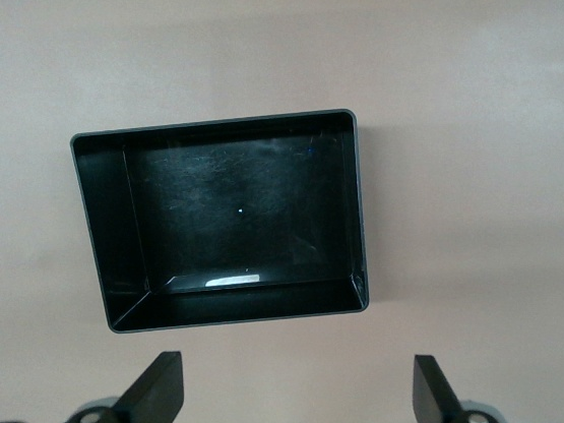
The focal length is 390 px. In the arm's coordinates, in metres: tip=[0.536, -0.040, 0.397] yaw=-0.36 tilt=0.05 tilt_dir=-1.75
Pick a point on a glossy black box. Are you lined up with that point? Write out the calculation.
Glossy black box: pixel (358, 209)
Where the gripper would land: (314, 218)
Offset right in the image ≈ 0.054 m
Offset up in the image ≈ 0.021 m
Image right, in the arm's axes = (cos(yaw), sin(yaw)) = (cos(-0.36), sin(-0.36)) = (0.936, -0.352)
Image up, in the arm's axes = (-sin(yaw), cos(yaw)) = (0.352, 0.936)
Move = offset right × image right + offset up × image up = 0.054 × (0.936, -0.352) + 0.021 × (0.352, 0.936) = (0.058, 0.001) m
Target = tip + move = (0.536, -0.040) + (0.058, 0.001) = (0.594, -0.039) m
Length of the move = √(0.058² + 0.001²) = 0.058 m
Lined up (within 0.02 m)? 0.058 ≥ 0.02, so no
